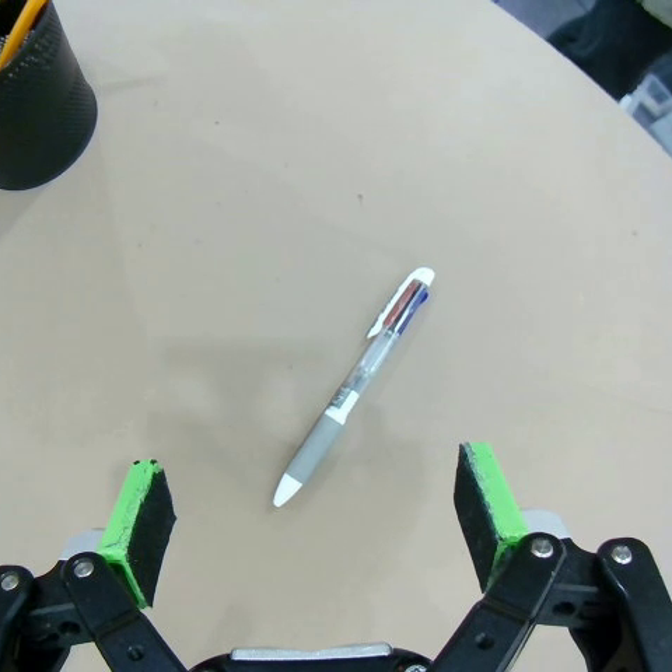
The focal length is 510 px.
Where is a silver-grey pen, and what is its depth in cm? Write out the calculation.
Pixel: (356, 389)
Opposite edges: (274, 506), (428, 268)
Size in the image = sqrt((428 - 274)**2 + (506 - 268)**2) = 283 px
True size ~ 14.2 cm
Distance = focal length * true size / size in the image = 510 * 14.2 / 283 = 25.6 cm
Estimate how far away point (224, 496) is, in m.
0.24
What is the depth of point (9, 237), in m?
0.23
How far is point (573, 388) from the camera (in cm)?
26.9
